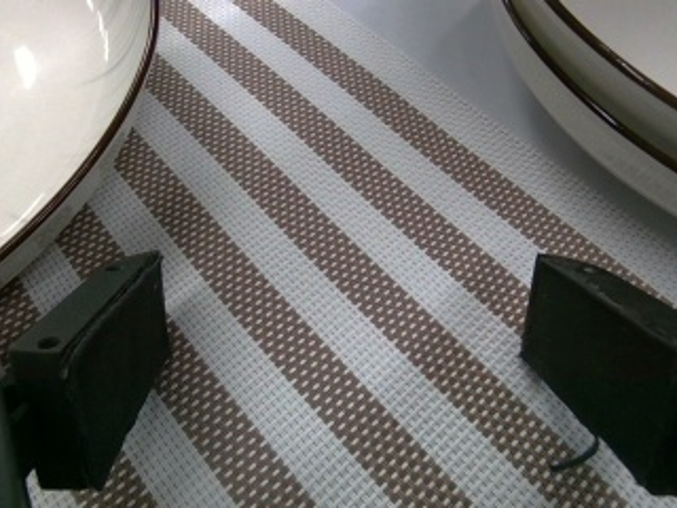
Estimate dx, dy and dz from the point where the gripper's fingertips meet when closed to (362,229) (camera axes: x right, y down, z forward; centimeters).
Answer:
(0.5, -1.4, 0.2)

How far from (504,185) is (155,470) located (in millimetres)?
108

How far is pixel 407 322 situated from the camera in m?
0.105

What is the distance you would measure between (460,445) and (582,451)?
0.081 feet

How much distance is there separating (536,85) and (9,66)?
14.7cm

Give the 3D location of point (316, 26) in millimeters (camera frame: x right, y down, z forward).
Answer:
(-8, -76, 153)

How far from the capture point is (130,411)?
0.071 m

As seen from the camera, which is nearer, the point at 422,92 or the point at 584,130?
the point at 584,130

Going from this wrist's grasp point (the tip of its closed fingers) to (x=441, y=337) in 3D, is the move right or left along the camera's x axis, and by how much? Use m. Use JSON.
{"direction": "right", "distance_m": 0.022}

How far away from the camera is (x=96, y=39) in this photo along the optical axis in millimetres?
127

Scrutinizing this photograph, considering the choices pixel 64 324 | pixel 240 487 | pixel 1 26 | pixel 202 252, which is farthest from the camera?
pixel 1 26

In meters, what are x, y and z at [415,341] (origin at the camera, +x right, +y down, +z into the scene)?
(0.017, 0.019, 0.103)

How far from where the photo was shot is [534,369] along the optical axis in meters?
0.099

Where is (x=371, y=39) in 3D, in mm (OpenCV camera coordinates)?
(11, -71, 152)

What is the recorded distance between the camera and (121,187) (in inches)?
4.62

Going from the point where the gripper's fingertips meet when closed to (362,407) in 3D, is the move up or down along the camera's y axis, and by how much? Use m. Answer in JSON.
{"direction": "down", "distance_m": 0.024}

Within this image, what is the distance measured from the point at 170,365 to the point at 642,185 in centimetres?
10.9

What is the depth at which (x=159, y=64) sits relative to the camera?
0.460 feet

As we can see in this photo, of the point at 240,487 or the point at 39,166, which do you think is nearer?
the point at 240,487

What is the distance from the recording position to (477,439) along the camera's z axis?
9.5 centimetres

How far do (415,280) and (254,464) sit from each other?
0.176 ft

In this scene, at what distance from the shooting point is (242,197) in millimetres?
119

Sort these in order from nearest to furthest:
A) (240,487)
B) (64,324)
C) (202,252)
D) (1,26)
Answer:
1. (64,324)
2. (240,487)
3. (202,252)
4. (1,26)

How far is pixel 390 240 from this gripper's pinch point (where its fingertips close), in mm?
16

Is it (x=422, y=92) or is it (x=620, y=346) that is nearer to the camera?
(x=620, y=346)

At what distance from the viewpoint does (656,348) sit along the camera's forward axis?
0.064 meters

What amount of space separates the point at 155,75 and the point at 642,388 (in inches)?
5.61
